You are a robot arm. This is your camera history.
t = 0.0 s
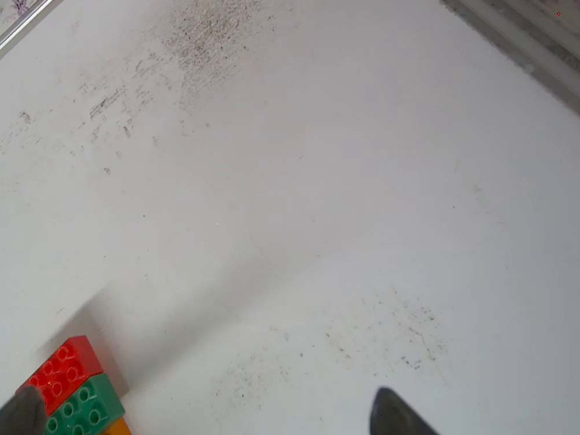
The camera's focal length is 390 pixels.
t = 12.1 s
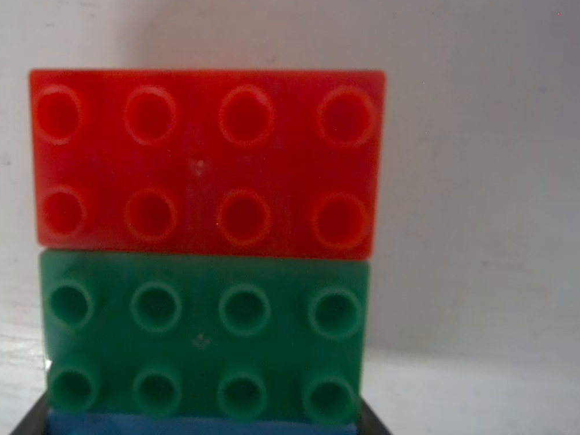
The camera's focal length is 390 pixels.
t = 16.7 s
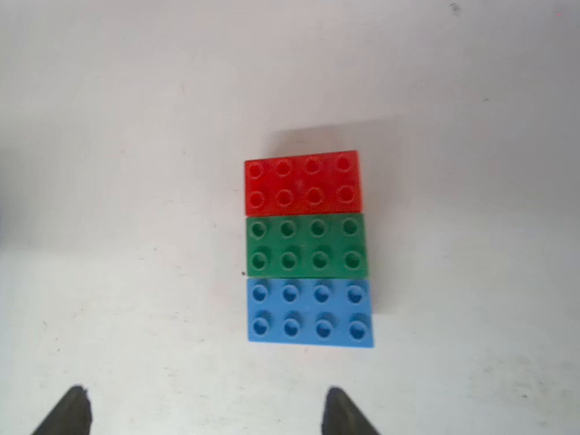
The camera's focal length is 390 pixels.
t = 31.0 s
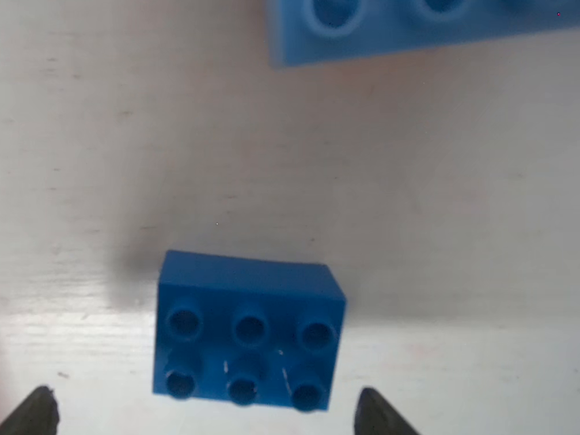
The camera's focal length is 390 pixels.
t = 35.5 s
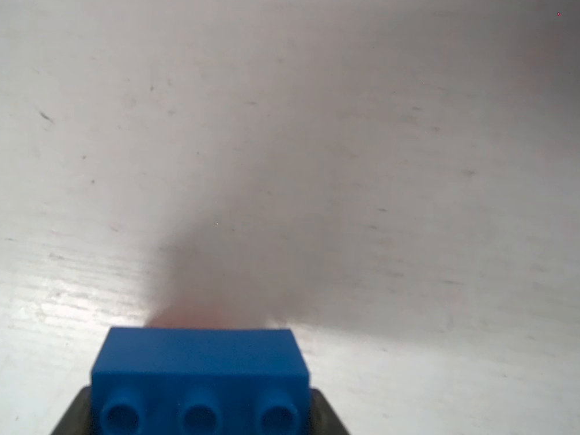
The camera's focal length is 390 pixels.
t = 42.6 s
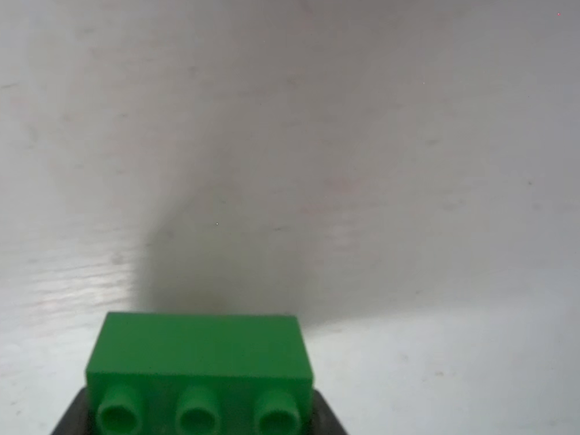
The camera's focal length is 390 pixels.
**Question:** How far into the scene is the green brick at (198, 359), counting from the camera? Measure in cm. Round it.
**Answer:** ~8 cm

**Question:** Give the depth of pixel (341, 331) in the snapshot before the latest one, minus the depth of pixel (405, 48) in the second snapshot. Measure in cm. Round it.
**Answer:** 2 cm

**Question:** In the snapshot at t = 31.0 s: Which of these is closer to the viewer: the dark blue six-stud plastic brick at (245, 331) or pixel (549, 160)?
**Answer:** The dark blue six-stud plastic brick at (245, 331)

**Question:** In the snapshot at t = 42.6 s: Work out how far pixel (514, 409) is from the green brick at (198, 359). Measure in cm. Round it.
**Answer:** ~11 cm

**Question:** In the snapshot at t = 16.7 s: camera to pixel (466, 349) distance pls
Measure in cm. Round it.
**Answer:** ~25 cm

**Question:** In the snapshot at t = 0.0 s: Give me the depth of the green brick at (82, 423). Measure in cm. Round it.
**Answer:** ~26 cm

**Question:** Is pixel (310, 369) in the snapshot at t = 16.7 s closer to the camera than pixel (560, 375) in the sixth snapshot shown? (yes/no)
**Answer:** No

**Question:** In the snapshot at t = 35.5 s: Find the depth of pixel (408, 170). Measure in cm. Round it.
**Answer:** ~12 cm

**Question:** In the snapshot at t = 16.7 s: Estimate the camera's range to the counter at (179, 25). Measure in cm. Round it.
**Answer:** ~29 cm

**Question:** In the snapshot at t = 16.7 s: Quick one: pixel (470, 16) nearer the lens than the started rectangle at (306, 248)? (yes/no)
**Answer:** No

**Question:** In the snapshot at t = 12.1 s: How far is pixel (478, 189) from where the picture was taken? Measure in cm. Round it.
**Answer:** ~12 cm

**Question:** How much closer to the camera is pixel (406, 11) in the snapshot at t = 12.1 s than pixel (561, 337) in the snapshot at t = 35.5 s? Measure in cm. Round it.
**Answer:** 4 cm

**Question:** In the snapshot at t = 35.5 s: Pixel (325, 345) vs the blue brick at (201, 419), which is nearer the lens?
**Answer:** The blue brick at (201, 419)

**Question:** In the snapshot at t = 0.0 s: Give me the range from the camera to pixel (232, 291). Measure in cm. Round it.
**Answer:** ~30 cm

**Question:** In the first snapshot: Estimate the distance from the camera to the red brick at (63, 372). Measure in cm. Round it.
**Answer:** ~27 cm

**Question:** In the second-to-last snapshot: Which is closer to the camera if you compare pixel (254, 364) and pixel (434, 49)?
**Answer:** Pixel (254, 364)

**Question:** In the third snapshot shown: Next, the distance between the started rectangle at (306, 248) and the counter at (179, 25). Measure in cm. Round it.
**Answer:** ~20 cm

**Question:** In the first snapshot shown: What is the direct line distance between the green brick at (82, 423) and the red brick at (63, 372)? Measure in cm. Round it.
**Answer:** ~4 cm

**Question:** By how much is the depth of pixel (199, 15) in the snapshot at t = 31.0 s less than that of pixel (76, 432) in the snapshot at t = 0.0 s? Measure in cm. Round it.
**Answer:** 16 cm

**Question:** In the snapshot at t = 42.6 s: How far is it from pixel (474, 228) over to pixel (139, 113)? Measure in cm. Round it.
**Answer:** ~9 cm

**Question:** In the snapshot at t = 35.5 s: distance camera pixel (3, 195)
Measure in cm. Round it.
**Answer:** ~10 cm

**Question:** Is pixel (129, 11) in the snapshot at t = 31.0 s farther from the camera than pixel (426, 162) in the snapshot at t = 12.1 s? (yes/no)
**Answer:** No

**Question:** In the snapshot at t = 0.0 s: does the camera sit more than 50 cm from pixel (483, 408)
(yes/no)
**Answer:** No

